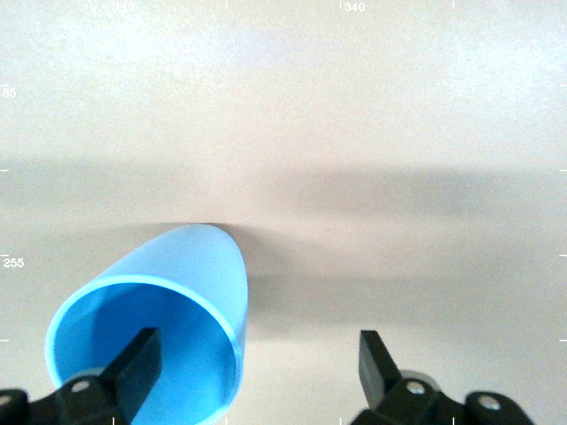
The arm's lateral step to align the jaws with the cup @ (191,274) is twenty-nine millimetres to the left.
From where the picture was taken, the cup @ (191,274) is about one hundred forty-three millimetres away.
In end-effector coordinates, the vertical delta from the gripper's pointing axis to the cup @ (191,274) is thirty-seven millimetres up.
